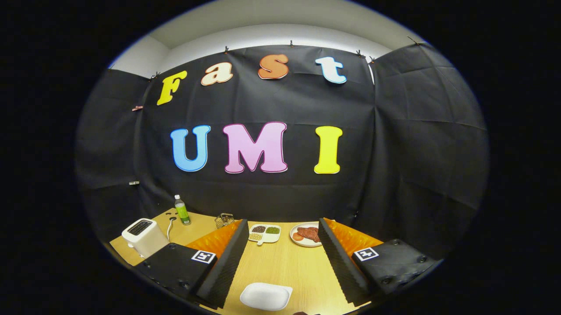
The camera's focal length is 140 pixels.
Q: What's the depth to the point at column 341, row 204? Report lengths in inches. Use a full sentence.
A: From where the picture was taken, the point at column 341, row 204 is about 33.4 inches away.
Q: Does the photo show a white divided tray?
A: yes
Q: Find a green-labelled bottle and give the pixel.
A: column 182, row 210
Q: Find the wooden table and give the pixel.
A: column 285, row 267
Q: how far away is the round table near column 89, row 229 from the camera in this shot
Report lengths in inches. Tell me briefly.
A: I can't spot any round table.
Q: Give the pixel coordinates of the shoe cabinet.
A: I can't find the shoe cabinet in this picture.
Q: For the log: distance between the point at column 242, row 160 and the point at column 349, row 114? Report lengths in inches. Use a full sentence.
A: The vector from the point at column 242, row 160 to the point at column 349, row 114 has a length of 28.8 inches.
